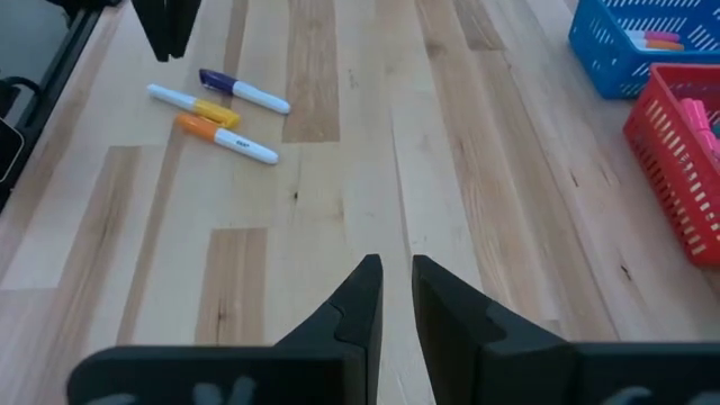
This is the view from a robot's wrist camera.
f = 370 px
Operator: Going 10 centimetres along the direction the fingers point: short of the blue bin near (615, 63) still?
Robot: Yes.
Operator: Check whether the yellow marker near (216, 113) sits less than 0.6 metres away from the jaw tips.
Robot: Yes.
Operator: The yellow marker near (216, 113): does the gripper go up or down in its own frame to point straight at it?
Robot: Up.
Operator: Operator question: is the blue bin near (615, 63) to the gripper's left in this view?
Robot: No.
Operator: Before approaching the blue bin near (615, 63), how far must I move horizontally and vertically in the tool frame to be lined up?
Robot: Right: 20.3 centimetres / up: 6.0 centimetres.
